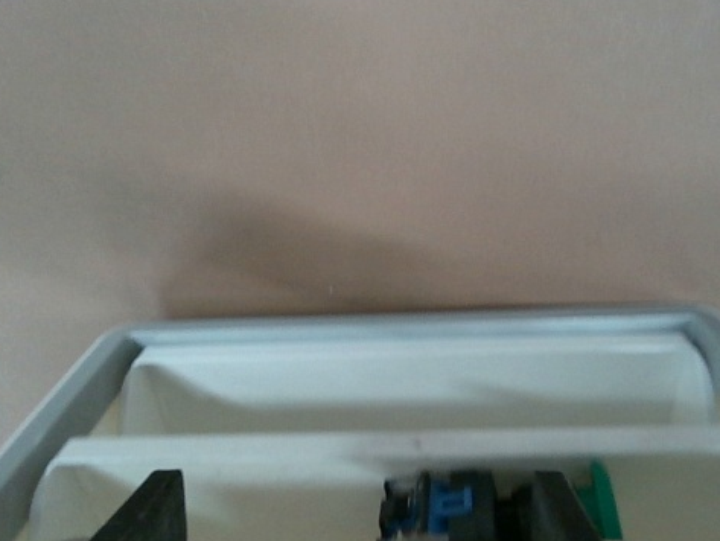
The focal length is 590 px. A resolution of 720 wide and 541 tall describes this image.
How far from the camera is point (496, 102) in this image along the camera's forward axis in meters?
0.233

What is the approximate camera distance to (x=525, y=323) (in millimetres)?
259

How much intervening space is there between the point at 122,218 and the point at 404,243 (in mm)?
130

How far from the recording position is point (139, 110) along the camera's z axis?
0.836 ft

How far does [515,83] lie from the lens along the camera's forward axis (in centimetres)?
22.9

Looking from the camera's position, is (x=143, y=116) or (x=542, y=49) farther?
(x=143, y=116)

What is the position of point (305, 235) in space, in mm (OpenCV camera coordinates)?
(-24, -16, 270)

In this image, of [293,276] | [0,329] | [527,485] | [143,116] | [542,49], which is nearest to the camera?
[527,485]

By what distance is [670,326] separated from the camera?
0.252 meters

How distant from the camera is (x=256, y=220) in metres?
0.270

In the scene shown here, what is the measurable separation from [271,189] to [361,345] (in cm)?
8.0

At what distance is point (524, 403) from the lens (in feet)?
0.868

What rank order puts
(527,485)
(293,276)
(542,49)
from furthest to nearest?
(293,276), (542,49), (527,485)

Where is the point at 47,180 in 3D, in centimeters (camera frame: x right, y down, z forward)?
(-14.1, -4.1, 27.5)

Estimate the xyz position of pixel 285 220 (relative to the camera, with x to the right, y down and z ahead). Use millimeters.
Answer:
(-33, -22, 268)

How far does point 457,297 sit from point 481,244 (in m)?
0.029

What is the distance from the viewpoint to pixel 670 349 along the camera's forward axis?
24.2cm

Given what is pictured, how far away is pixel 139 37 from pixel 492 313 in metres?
0.189

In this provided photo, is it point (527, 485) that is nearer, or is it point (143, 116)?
point (527, 485)

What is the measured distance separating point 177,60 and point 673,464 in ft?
0.779

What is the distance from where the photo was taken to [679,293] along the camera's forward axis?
0.258m

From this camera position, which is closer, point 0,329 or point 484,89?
point 484,89

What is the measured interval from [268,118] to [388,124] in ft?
0.165
